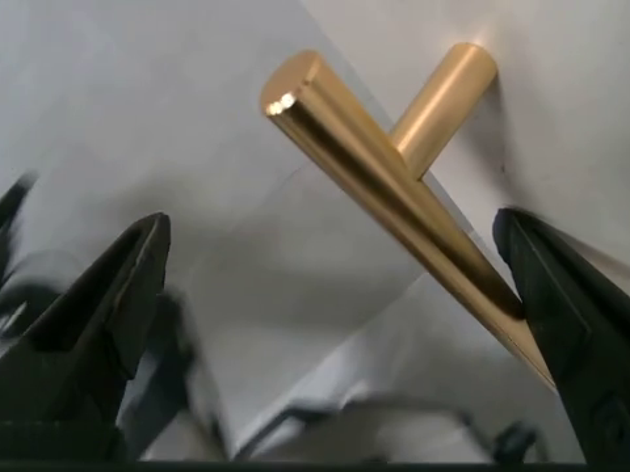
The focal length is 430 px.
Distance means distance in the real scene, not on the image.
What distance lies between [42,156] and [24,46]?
5.33 inches

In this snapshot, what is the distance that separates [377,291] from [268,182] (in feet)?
1.129

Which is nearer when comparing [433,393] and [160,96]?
[160,96]

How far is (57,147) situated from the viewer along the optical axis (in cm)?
53.1

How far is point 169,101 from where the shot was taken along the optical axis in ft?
1.756

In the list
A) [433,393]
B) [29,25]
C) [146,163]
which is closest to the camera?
[29,25]

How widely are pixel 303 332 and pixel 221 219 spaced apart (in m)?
0.328

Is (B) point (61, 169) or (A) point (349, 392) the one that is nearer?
(B) point (61, 169)

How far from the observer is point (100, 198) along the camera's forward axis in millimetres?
590

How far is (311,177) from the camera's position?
666 millimetres

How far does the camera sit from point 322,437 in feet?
1.894

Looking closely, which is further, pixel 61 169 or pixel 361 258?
pixel 361 258

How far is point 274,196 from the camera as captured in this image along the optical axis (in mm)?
667

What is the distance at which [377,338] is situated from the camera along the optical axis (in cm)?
90.3

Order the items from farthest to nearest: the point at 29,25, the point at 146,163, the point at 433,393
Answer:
the point at 433,393
the point at 146,163
the point at 29,25

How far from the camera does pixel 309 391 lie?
0.956 metres

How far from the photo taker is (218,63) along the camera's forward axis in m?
0.525

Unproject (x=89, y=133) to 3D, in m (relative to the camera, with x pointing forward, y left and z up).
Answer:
(0.532, 0.284, 0.130)

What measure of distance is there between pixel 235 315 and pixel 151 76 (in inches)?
17.69

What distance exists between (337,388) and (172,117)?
2.094 ft

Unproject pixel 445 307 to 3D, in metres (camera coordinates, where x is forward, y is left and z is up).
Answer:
(0.838, -0.250, -0.138)

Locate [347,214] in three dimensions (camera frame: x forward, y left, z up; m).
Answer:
(0.726, -0.053, 0.037)

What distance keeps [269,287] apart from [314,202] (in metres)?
0.190
